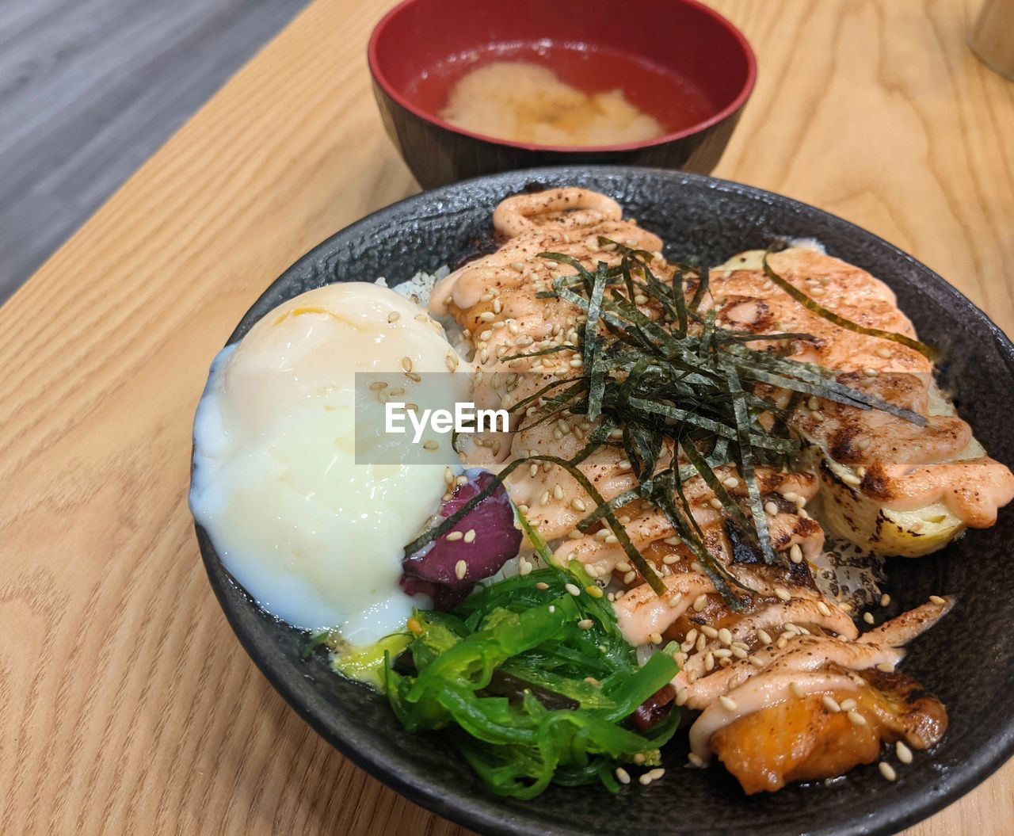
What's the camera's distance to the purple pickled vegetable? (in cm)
I'd say 22.2 cm.
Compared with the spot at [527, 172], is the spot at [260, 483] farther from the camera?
Nope.
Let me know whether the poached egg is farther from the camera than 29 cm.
Nope.
